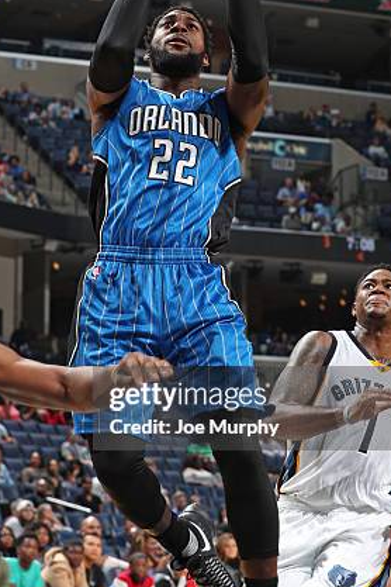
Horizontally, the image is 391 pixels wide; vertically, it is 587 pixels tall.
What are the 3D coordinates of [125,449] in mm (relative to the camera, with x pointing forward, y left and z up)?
(5317, 269, -603)

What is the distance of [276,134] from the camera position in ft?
105

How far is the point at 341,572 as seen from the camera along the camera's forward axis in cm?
604

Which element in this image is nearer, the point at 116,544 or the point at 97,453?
the point at 97,453

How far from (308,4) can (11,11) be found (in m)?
7.42

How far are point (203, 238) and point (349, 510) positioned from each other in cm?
158

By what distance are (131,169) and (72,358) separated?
0.79 meters

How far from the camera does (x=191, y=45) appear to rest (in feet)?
18.5

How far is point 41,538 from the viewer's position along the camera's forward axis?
12.4m

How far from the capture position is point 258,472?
17.1 feet

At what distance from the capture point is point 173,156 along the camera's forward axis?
549 cm

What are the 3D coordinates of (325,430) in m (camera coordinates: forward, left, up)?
(6.05, -0.57, -0.60)

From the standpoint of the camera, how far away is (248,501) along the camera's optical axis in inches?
205

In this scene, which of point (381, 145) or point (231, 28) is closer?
point (231, 28)

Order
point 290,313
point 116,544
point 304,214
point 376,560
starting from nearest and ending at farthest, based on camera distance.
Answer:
point 376,560, point 116,544, point 304,214, point 290,313

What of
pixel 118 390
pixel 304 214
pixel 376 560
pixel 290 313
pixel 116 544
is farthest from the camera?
pixel 290 313

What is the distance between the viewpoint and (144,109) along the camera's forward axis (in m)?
5.55

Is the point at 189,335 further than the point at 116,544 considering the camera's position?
No

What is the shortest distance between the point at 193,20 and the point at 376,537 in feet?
7.94

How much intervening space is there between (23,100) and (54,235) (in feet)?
17.0

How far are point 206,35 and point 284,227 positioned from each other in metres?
22.5

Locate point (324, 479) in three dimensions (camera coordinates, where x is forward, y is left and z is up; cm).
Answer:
(629, -59, -84)

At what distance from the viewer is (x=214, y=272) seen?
17.9ft
